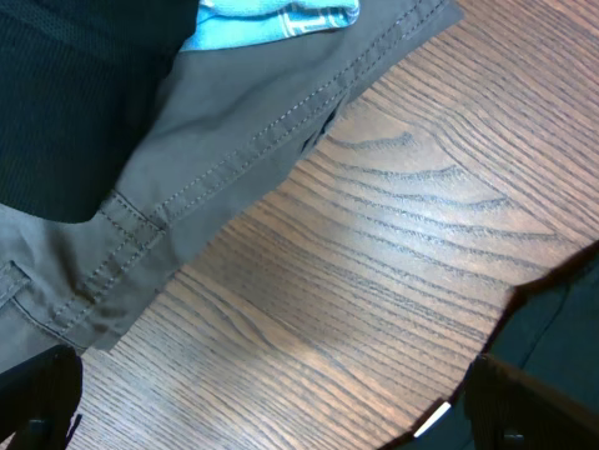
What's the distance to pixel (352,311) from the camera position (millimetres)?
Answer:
222 millimetres
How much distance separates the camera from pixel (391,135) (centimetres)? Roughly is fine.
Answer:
21 centimetres
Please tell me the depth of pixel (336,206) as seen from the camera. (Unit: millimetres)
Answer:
216 millimetres
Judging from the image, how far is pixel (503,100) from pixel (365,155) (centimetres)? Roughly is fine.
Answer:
8 centimetres
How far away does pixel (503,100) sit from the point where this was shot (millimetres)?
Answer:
213 millimetres
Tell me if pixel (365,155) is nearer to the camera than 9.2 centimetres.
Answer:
No
